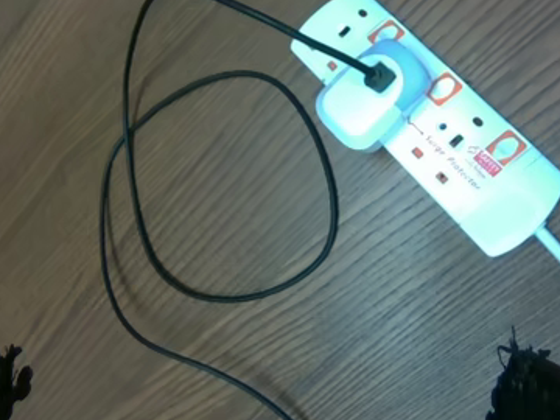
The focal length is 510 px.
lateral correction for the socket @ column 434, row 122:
Right.
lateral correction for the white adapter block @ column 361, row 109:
Right.
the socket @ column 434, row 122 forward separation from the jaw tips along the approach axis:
24.3 cm.
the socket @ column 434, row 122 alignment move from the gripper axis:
Right by 11.2 cm / down by 2.5 cm.
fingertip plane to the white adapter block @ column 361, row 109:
23.7 cm.
